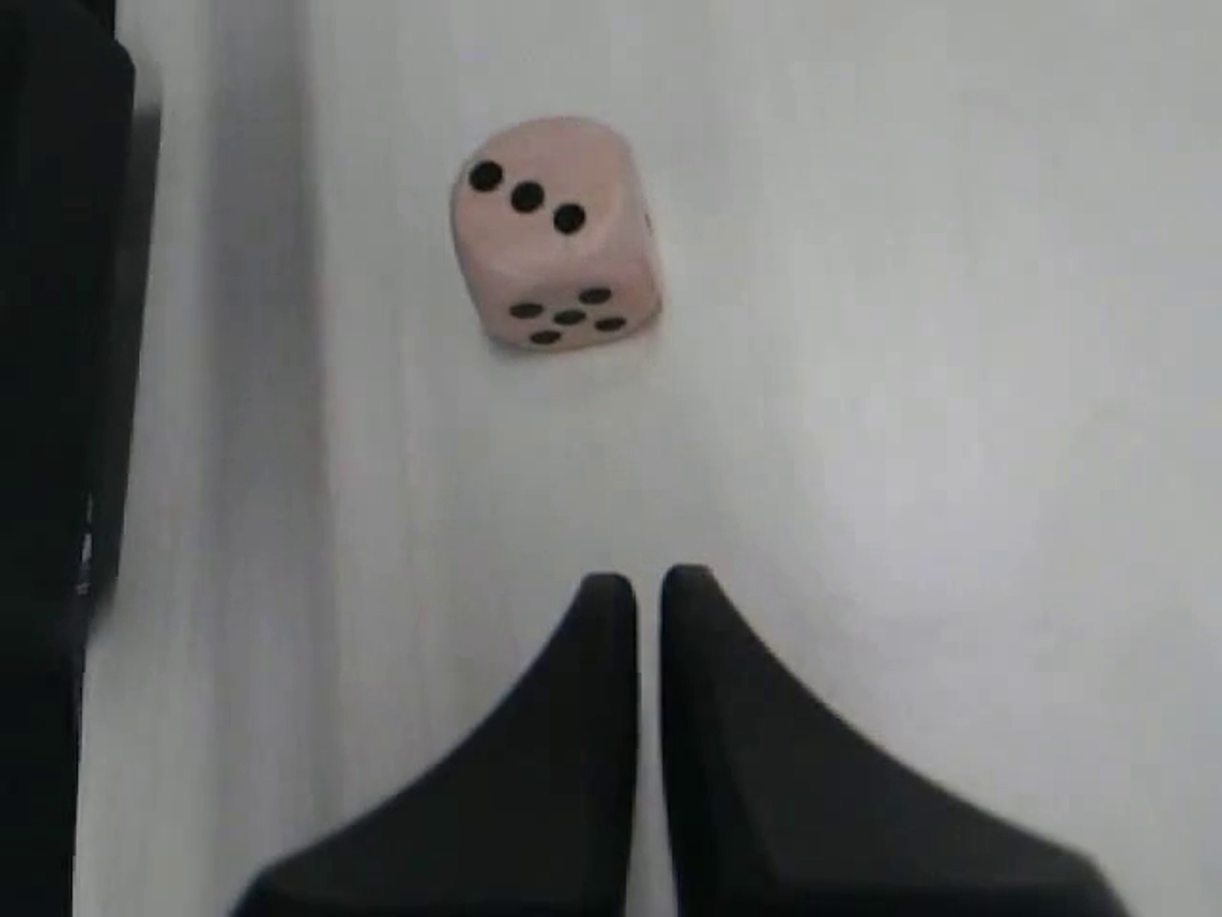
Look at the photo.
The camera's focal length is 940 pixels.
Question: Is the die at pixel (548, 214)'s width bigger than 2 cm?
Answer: yes

